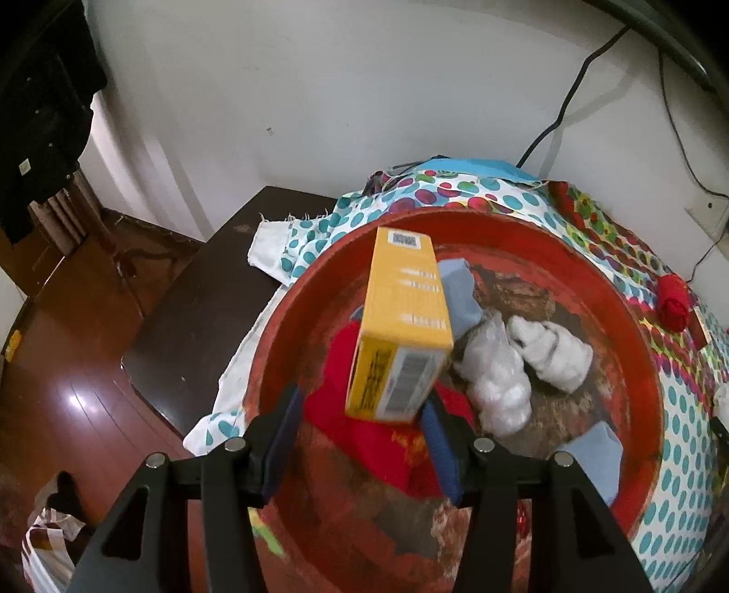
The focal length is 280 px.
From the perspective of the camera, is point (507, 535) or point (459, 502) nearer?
point (507, 535)

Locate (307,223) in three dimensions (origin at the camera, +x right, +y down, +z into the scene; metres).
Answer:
(-0.101, -0.132, 0.487)

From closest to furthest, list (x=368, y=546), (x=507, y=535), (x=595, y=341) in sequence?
(x=507, y=535) → (x=368, y=546) → (x=595, y=341)

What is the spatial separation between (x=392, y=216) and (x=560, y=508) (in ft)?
0.725

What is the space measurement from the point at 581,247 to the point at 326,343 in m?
0.315

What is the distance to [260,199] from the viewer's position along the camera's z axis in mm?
549

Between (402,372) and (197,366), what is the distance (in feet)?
1.167

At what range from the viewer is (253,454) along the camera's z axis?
0.222 ft

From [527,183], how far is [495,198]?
0.062 m

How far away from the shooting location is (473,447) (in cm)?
7.0

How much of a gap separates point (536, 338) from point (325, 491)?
170 millimetres

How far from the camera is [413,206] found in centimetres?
27.2

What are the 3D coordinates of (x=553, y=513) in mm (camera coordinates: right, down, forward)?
(48, 53, 42)

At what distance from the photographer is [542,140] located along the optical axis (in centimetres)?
28.2

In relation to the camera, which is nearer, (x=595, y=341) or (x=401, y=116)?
(x=595, y=341)

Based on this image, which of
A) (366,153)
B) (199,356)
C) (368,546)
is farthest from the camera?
(366,153)

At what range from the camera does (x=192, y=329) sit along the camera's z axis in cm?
37.0

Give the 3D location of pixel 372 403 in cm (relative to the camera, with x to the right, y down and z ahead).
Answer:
(0.3, 4.1, 10.2)

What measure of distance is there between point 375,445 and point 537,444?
4.91 inches

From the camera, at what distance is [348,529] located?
0.125 meters

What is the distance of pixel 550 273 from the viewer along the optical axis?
0.236m

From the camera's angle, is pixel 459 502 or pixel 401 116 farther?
pixel 401 116

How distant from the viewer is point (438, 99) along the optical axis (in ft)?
1.020
